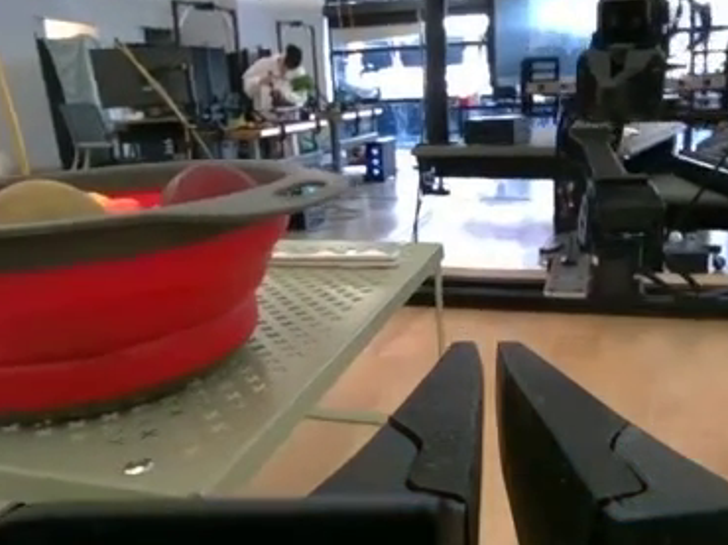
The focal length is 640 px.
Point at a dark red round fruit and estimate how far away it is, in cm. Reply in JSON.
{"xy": [207, 180], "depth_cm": 26.3}
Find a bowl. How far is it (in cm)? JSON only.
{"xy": [54, 317], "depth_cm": 20.7}
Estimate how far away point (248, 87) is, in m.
4.899
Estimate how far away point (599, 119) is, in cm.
54.8
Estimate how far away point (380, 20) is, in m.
5.203
